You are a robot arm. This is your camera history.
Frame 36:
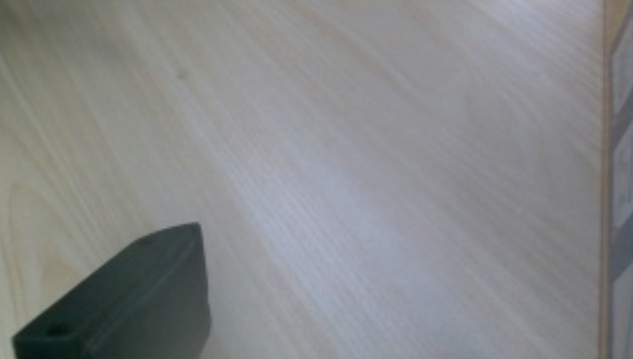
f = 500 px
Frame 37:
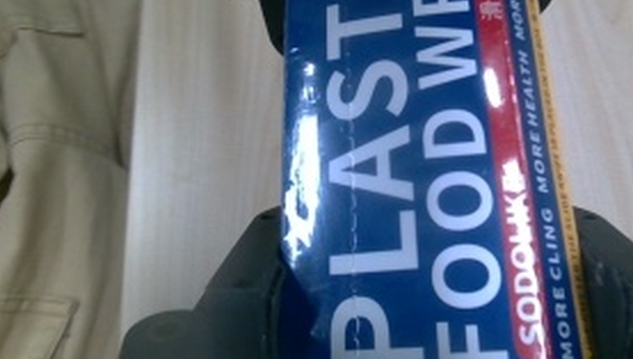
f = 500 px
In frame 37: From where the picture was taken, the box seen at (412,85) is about 8.4 centimeters away.
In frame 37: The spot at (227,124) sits 24.1 centimeters from the camera.
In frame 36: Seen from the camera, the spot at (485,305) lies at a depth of 15.5 centimeters.
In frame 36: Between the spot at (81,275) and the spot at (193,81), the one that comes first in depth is the spot at (81,275).
